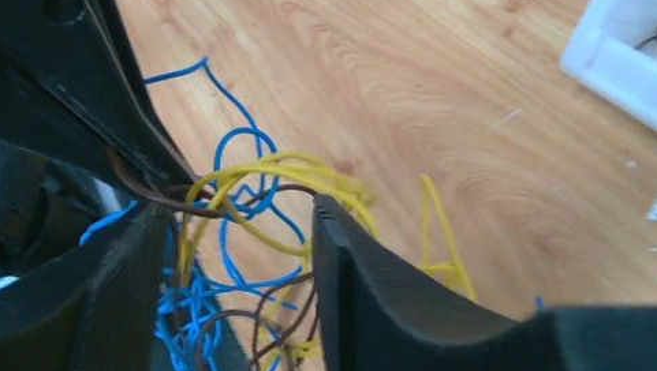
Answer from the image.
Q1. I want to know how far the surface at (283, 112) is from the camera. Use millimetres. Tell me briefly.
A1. 431 millimeters, roughly.

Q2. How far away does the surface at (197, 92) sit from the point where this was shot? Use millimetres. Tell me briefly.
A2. I'd estimate 470 millimeters.

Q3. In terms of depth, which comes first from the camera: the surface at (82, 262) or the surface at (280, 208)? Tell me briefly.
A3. The surface at (82, 262), it seems.

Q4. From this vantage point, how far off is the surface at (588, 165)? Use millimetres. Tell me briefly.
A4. Roughly 340 millimeters from the viewpoint.

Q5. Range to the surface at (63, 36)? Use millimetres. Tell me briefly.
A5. Maybe 112 millimeters.

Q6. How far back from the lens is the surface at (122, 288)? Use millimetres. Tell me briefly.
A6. 84 millimeters from the camera.

